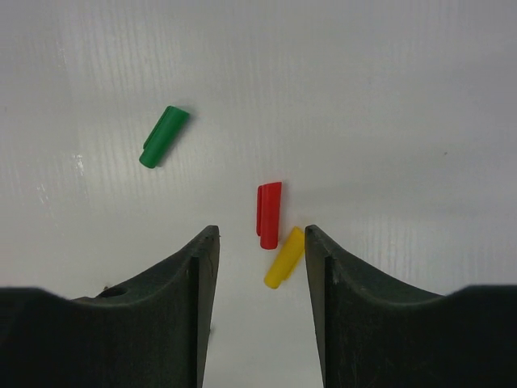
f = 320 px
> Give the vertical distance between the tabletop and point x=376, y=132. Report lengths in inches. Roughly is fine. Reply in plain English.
Measured up from the tabletop, point x=376, y=132 is at 0 inches.
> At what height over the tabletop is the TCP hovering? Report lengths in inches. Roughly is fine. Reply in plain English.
The tool tip's height over the tabletop is 2 inches.
